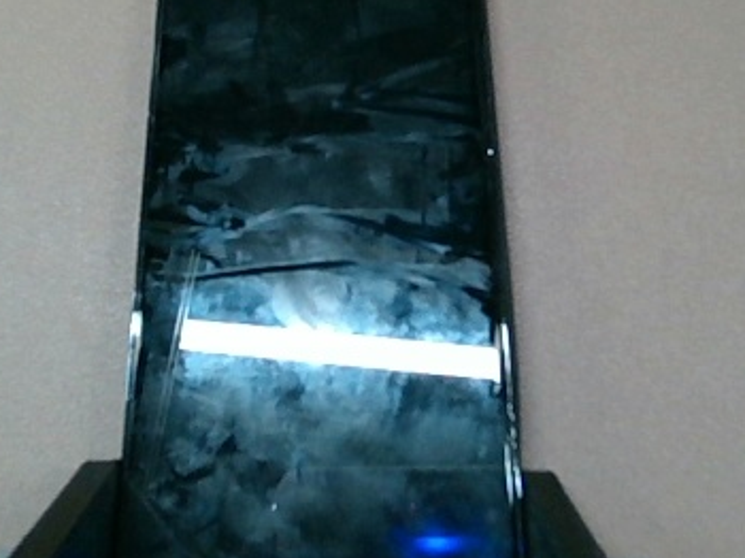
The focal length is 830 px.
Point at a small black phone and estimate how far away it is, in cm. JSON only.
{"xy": [322, 520], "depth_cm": 14.3}
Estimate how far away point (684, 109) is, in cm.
17.7
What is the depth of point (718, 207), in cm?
17.0
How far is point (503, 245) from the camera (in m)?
0.158
